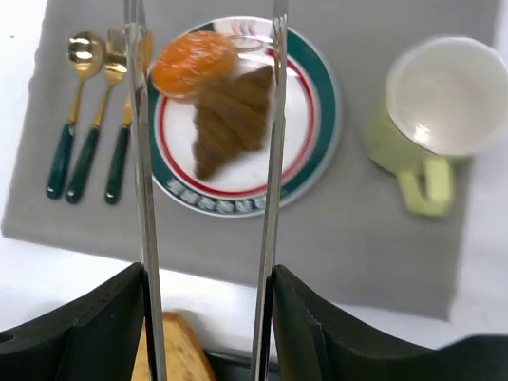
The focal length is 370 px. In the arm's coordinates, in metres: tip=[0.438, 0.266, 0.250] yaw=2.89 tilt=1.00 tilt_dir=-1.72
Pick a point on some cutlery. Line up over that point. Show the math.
Cutlery: pixel (115, 62)
Going straight down, the gripper lands at: (253, 272)
Error right in the picture ≈ -0.147 m
Error up in the picture ≈ 0.224 m
Picture right, in the arm's axes = (cos(yaw), sin(yaw)) = (cos(2.89), sin(2.89)) = (-0.969, 0.249)
Picture up, in the arm's axes = (-sin(yaw), cos(yaw)) = (-0.249, -0.969)
Move = error right · picture right + error up · picture up = -0.147 · (-0.969, 0.249) + 0.224 · (-0.249, -0.969) = (0.087, -0.254) m
New position = tip + move = (0.438, 0.266) + (0.087, -0.254) = (0.525, 0.012) m
Distance to move = √(0.087² + (-0.254)²) = 0.268 m
Lined up already (within 0.02 m)? 0.268 ≥ 0.02, so no
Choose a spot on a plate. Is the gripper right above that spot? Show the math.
Plate: pixel (235, 194)
Going straight down, the gripper lands at: (253, 272)
Error right in the picture ≈ -0.016 m
Error up in the picture ≈ 0.075 m
Picture right, in the arm's axes = (cos(yaw), sin(yaw)) = (cos(2.89), sin(2.89)) = (-0.969, 0.249)
Picture up, in the arm's axes = (-sin(yaw), cos(yaw)) = (-0.249, -0.969)
Move = error right · picture right + error up · picture up = -0.016 · (-0.969, 0.249) + 0.075 · (-0.249, -0.969) = (-0.003, -0.077) m
New position = tip + move = (0.438, 0.266) + (-0.003, -0.077) = (0.435, 0.189) m
Distance to move = √((-0.003)² + (-0.077)²) = 0.077 m
Lined up (within 0.02 m)? 0.077 ≥ 0.02, so no
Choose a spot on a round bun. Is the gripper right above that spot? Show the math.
Round bun: pixel (199, 57)
Going straight down, the gripper lands at: (253, 272)
Error right in the picture ≈ -0.044 m
Error up in the picture ≈ 0.194 m
Picture right, in the arm's axes = (cos(yaw), sin(yaw)) = (cos(2.89), sin(2.89)) = (-0.969, 0.249)
Picture up, in the arm's axes = (-sin(yaw), cos(yaw)) = (-0.249, -0.969)
Move = error right · picture right + error up · picture up = -0.044 · (-0.969, 0.249) + 0.194 · (-0.249, -0.969) = (-0.006, -0.199) m
New position = tip + move = (0.438, 0.266) + (-0.006, -0.199) = (0.432, 0.067) m
Distance to move = √((-0.006)² + (-0.199)²) = 0.199 m
Lined up (within 0.02 m)? 0.199 ≥ 0.02, so no
